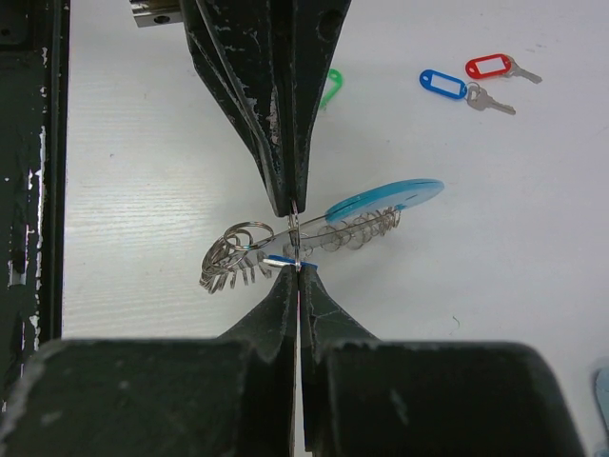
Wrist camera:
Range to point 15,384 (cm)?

24.7

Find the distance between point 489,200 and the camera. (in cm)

34.0

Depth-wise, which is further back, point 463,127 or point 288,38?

point 463,127

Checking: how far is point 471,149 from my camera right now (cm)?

34.8

